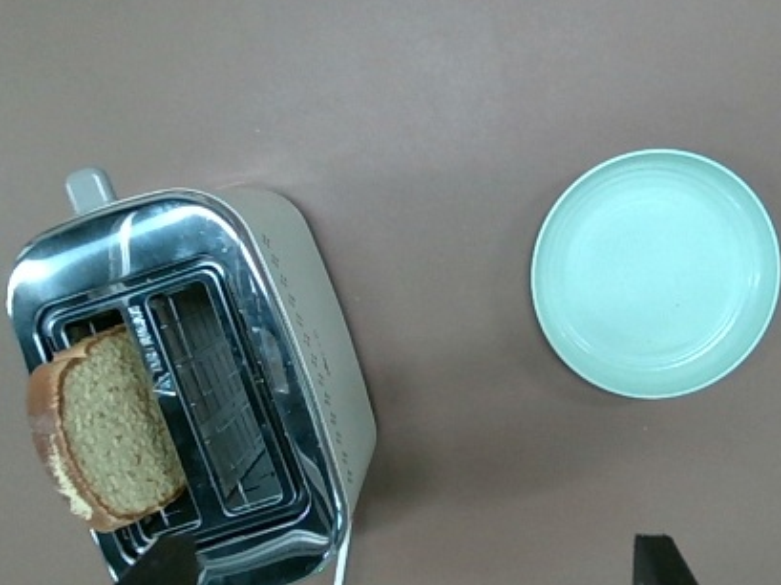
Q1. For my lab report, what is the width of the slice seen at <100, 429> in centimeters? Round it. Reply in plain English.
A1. About 7 cm, judging by the image.

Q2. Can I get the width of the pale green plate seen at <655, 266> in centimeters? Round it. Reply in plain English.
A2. Around 20 cm across.

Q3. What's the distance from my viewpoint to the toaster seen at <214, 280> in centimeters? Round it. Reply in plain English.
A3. The depth is 42 cm.

